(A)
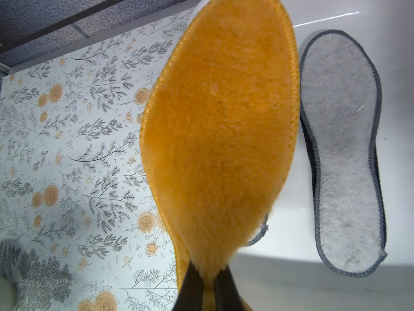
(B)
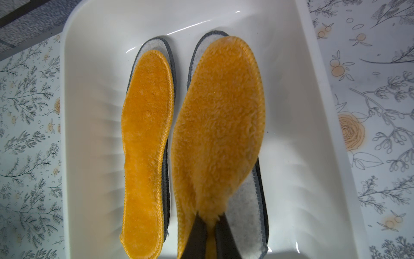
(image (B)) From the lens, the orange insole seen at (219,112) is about 9.1 cm away.
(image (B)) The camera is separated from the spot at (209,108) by 9.7 cm.
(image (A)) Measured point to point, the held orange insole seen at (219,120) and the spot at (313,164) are 16.8 cm apart.
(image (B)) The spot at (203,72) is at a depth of 10.8 cm.
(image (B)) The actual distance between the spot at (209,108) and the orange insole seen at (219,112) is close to 0.9 cm.
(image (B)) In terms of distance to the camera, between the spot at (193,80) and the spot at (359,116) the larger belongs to the spot at (359,116).
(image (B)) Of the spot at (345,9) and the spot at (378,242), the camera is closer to the spot at (378,242).
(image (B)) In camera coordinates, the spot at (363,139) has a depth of 15.5 cm.
